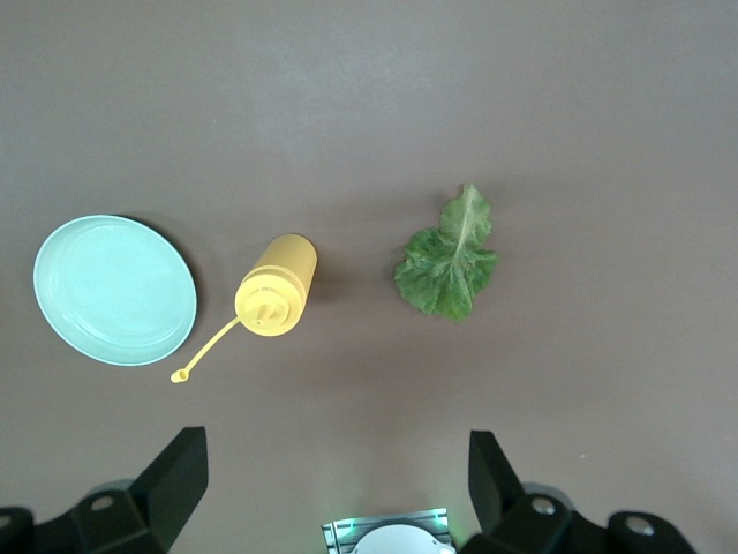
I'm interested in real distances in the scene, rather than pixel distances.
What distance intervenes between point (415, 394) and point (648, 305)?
332 mm

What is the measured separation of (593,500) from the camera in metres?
0.69

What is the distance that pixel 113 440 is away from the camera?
25.41 inches

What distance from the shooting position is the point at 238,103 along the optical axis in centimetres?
50.4

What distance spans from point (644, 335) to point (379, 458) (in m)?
0.41

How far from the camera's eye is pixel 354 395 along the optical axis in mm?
625

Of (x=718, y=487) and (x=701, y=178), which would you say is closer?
(x=701, y=178)

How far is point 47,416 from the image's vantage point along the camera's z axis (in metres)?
0.63

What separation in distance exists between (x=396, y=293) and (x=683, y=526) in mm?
613

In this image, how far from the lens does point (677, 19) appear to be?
1.573ft

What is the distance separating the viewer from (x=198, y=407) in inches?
24.78

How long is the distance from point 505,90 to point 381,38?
0.493 ft

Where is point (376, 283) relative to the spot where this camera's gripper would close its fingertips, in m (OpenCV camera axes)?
(0.017, -0.054, 0.410)

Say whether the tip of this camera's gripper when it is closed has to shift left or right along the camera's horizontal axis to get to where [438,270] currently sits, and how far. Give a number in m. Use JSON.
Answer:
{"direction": "right", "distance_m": 0.093}

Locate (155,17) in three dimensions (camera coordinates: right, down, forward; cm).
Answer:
(-23.3, -28.1, 47.6)

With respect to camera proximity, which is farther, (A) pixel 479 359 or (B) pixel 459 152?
(A) pixel 479 359

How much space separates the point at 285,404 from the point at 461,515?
0.33 m

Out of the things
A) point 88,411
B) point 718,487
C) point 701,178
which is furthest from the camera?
point 718,487

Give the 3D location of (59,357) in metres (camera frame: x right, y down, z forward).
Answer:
(-0.426, 0.107, 0.603)

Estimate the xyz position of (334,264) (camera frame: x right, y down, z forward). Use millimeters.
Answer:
(-46, -18, 565)

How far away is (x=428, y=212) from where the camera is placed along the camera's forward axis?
54.6 cm

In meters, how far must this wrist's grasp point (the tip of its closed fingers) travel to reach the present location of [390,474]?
0.56

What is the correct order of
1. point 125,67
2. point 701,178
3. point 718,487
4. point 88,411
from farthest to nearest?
point 718,487 > point 88,411 > point 701,178 > point 125,67

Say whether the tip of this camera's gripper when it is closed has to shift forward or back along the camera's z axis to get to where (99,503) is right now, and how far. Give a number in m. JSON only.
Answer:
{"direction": "back", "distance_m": 0.059}

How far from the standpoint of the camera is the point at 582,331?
23.52 inches

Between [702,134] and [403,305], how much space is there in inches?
16.06

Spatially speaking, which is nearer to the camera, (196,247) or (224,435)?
(196,247)
